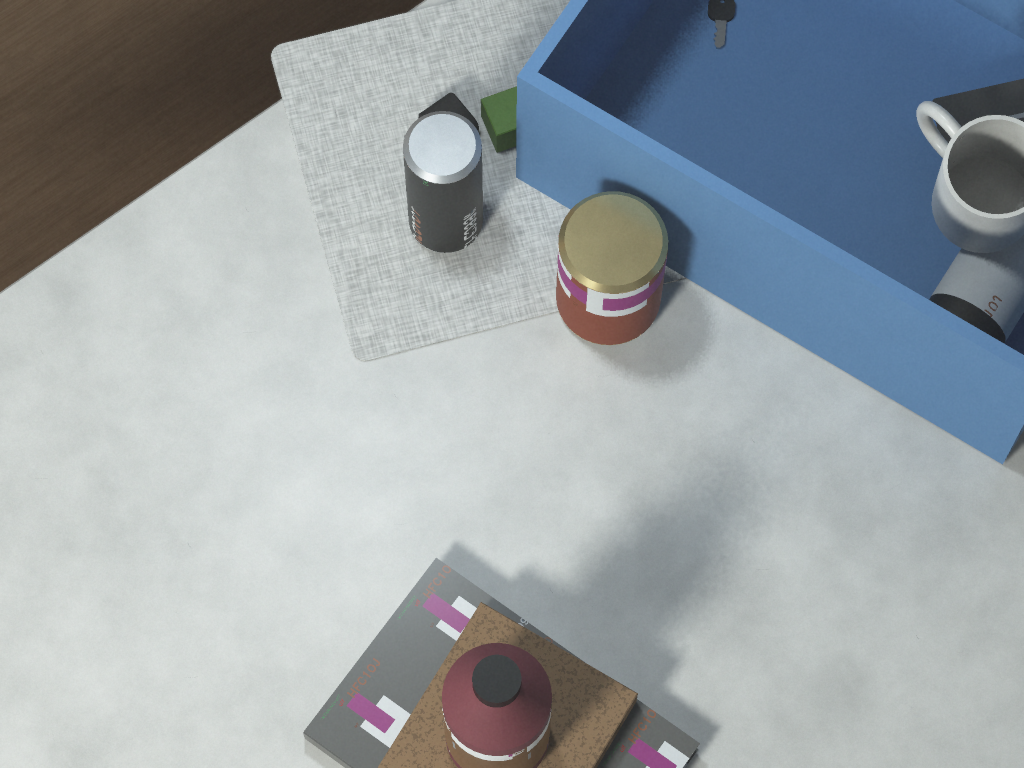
How far from the camera would you say the mug at (x=977, y=178) is?
Answer: 2.03 metres
What's the depth of point (x=769, y=238) in this frame?
Answer: 1.94 metres
Please compare the bottle at (x=497, y=708) and the block at (x=501, y=118) and say which is nearer to the camera.
Answer: The bottle
How long would a straight line from the block at (x=501, y=118) to the bottle at (x=497, y=708) be?
Answer: 0.48 metres
What's the as-the-crow-flies distance from the mug at (x=977, y=178) to the key at (x=721, y=18)?
Answer: 0.24 metres
Who is nearer to the camera, point (x=62, y=174) or point (x=866, y=531)?
Answer: Point (x=866, y=531)
Does point (x=423, y=762) lie beyond 1.4 metres of the camera?
Answer: Yes
